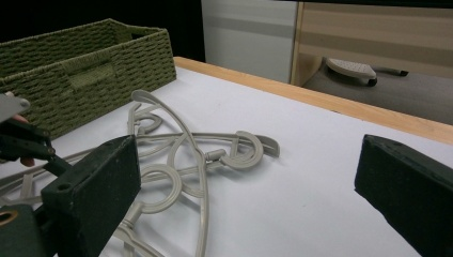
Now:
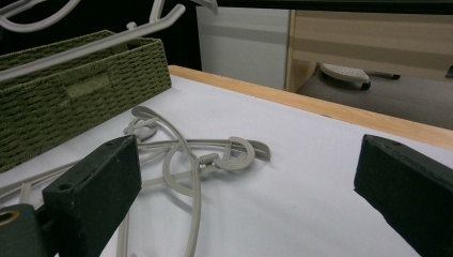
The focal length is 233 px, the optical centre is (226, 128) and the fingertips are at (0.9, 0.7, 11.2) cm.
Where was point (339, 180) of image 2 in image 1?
[349, 178]
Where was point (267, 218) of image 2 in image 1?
[276, 218]
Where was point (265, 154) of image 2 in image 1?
[273, 150]
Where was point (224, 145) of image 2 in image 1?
[231, 139]
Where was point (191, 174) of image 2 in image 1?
[197, 169]
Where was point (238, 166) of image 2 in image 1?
[246, 164]
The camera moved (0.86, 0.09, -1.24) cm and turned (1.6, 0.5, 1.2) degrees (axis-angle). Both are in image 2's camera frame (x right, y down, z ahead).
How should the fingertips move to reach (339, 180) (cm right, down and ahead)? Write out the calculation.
In image 1: (349, 178)
Lens distortion: small, but the parallax is too slight for a reliable depth
Depth by eye ≈ 31.7 cm
Right of the camera = (x - centre x) * depth / focal length = (339 - 226) * 31.7 / 233 = 15.4 cm
Down from the camera = (y - centre y) * depth / focal length = (180 - 128) * 31.7 / 233 = 7.1 cm
From the fingertips = (right, down, depth) - fingertips = (15.4, 7.1, 31.7) - (0.9, 0.7, 11.2) = (14.5, 6.4, 20.5) cm
Between the fingers? no
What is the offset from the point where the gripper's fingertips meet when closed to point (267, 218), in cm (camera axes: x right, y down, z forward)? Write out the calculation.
In image 1: (276, 218)
Lens distortion: small
Without the rotation = (276, 218) rotated by (-1.6, -0.5, -1.2) degrees = (276, 224)
Disparity in x = 276 - 267 = 9 px, too small to triangulate
Depth by eye ≈ 27.8 cm
Right of the camera ≈ 5.0 cm
Down from the camera ≈ 10.9 cm
From the fingertips = (right, down, depth) - fingertips = (5.0, 10.9, 27.8) - (0.9, 0.7, 11.2) = (4.1, 10.2, 16.6) cm
Between the fingers? no
